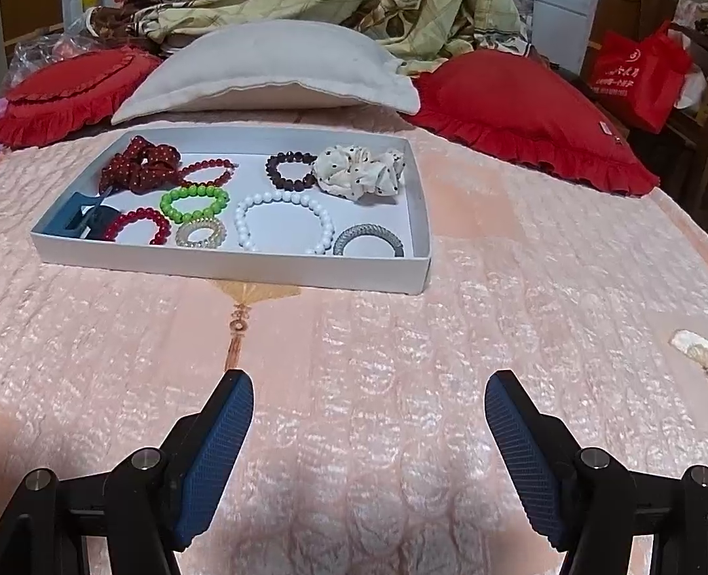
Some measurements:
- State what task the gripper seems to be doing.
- Sorting or picking up hair accessories and bracelets
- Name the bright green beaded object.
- A bracelet
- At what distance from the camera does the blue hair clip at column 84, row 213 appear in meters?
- about 0.311 meters
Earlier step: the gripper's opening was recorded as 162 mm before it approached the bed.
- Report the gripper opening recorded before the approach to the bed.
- 162 mm
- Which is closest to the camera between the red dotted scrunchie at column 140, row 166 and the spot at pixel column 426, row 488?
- the spot at pixel column 426, row 488
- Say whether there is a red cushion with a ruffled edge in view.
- Yes, there is
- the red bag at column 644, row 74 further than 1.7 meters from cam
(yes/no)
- no
